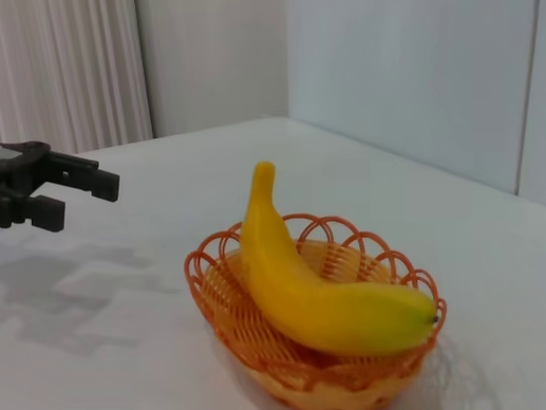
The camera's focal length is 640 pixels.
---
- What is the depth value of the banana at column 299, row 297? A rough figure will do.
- 33 cm
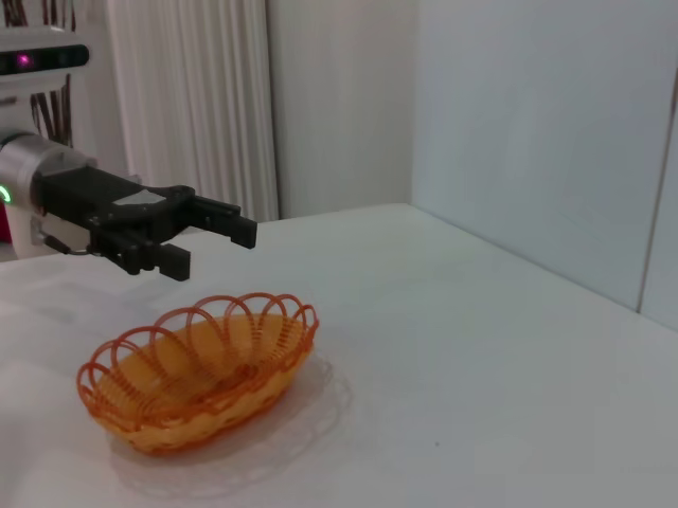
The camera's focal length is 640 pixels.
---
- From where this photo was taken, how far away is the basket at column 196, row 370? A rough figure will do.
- 46 cm
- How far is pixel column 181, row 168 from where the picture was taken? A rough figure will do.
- 180 cm
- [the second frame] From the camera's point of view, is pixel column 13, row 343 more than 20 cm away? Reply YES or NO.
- YES
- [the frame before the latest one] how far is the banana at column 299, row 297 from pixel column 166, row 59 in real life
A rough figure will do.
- 146 cm
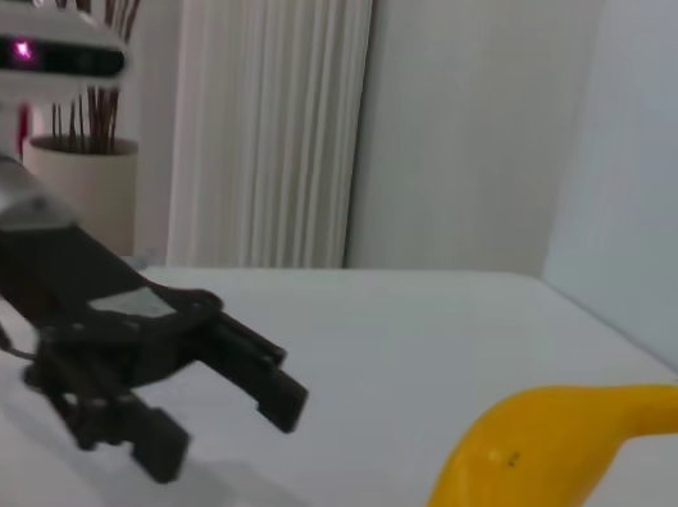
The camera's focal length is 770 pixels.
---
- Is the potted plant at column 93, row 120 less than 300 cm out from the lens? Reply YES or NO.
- YES
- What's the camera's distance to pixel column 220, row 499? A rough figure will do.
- 37 cm
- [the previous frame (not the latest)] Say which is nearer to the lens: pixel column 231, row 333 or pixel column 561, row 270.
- pixel column 231, row 333
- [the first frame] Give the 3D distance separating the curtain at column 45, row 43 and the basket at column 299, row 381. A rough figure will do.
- 159 cm
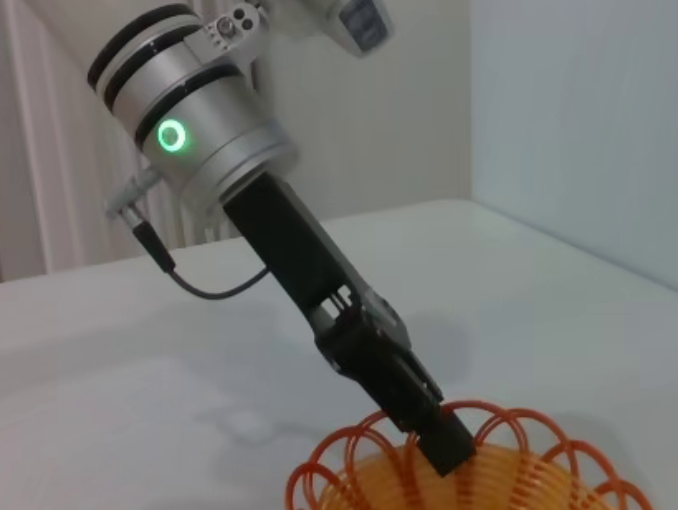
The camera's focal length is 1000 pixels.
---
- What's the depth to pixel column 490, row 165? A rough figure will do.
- 84 cm
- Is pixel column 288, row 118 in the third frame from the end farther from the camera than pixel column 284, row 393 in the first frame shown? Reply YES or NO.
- YES
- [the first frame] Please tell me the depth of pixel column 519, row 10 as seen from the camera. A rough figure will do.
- 52 cm
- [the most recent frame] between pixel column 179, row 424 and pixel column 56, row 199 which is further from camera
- pixel column 56, row 199
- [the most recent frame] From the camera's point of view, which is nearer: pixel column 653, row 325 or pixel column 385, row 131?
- pixel column 653, row 325
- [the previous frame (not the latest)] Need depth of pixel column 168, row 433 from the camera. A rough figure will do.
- 27 cm
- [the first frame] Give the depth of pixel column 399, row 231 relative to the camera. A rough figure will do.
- 51 cm
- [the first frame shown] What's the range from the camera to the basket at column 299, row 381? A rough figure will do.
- 29 cm
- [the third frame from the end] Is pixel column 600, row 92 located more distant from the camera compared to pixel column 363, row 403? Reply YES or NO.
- YES
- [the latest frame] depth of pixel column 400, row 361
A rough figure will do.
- 39 cm
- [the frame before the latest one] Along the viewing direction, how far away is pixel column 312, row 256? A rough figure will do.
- 185 cm
